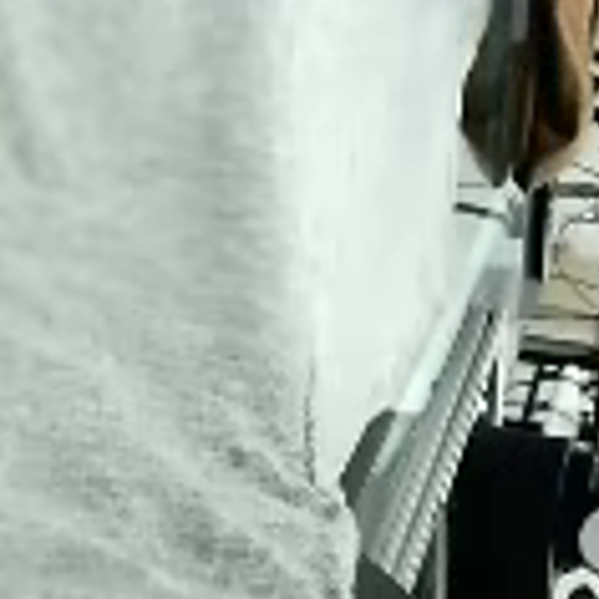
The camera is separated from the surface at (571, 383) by 186.8 centimetres.
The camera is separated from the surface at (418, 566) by 72.0 centimetres.
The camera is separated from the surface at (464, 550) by 81.1 centimetres.
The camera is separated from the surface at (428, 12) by 61.8 centimetres.
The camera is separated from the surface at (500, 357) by 97.1 centimetres.
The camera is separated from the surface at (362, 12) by 50.2 centimetres.
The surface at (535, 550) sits 78.9 centimetres from the camera.
